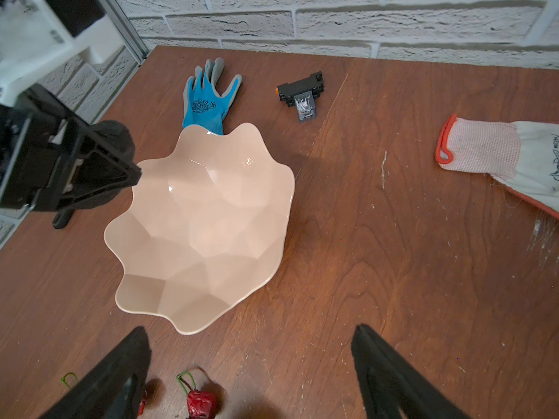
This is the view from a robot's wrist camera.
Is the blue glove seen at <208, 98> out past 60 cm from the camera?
No
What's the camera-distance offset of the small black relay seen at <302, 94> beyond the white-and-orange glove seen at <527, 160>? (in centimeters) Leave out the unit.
9.1
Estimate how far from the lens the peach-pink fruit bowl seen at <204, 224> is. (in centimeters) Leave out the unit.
33.5
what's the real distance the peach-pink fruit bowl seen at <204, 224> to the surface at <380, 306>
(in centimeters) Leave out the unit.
23.8
